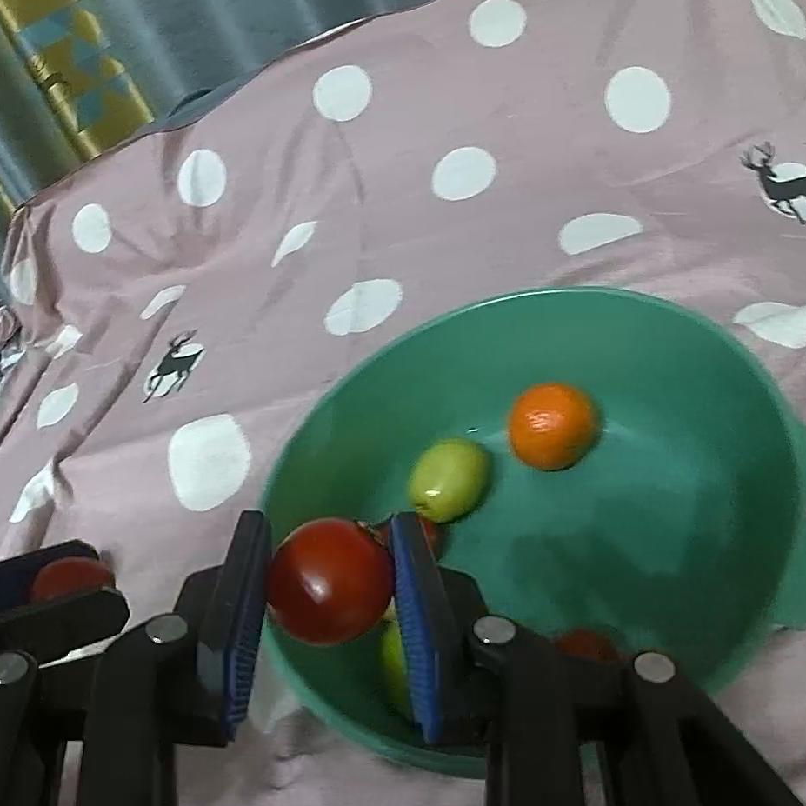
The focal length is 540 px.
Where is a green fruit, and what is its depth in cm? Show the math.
Position in the image: (449, 478)
Edges: (415, 464), (482, 497)
Apparent size = sqrt((482 - 415)^2 + (497 - 464)^2) = 75 px
True size: about 3.7 cm
Distance = focal length * true size / apparent size = 540 * 3.7 / 75 = 26.6 cm
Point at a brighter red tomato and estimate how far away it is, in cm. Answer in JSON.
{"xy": [323, 596], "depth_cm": 10.7}
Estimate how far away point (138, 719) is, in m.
0.06
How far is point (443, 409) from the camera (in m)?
0.27
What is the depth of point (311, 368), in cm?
41.0
